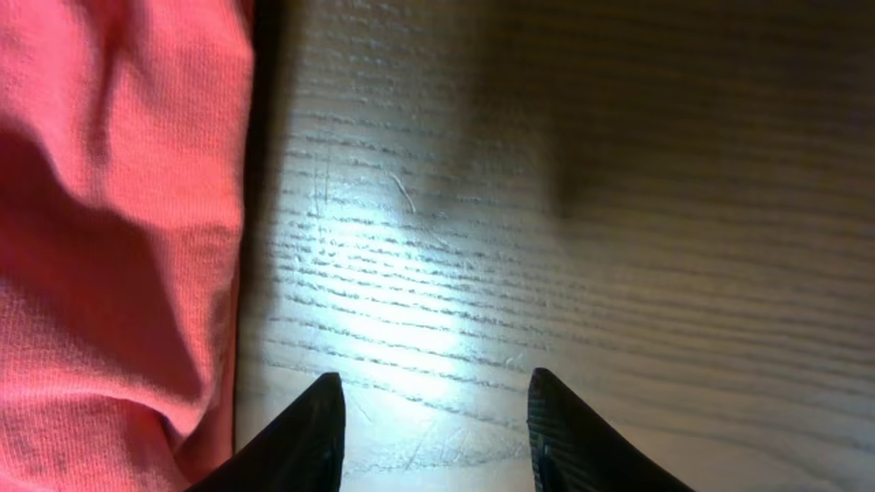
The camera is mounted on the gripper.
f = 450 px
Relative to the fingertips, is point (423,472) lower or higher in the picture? lower
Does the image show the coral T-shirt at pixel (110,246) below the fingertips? no
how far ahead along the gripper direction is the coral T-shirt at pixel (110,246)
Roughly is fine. 5 centimeters
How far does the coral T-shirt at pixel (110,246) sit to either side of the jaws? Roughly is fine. left: 10 centimeters
